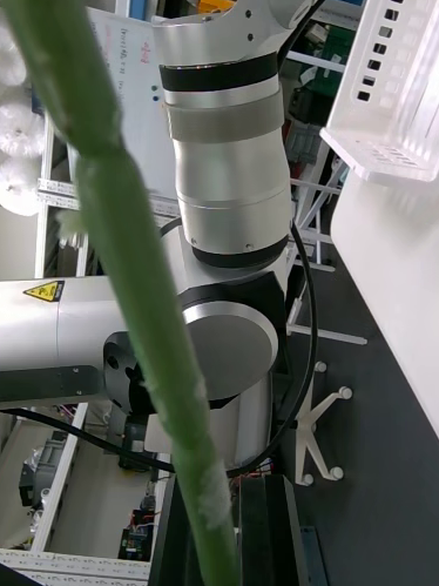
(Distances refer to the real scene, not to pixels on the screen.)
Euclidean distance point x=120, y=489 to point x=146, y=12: 112.2 in.
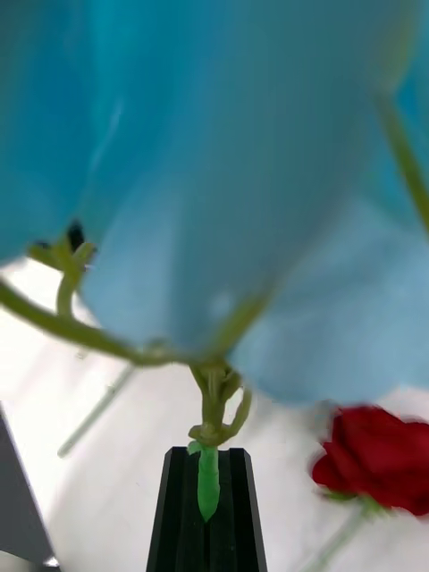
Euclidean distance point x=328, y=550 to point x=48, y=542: 15.9 in.
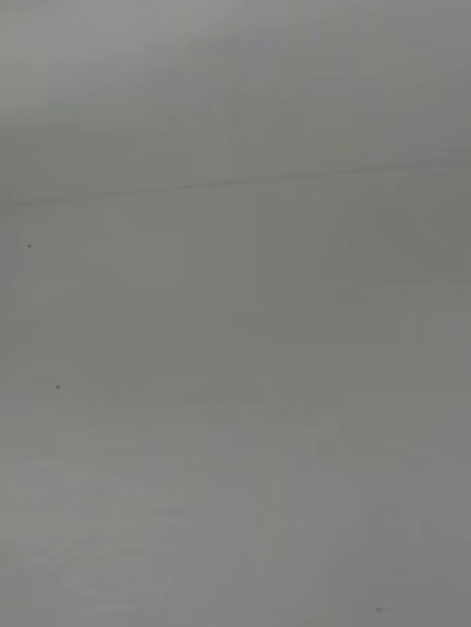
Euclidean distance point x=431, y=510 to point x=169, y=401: 6.7 in.
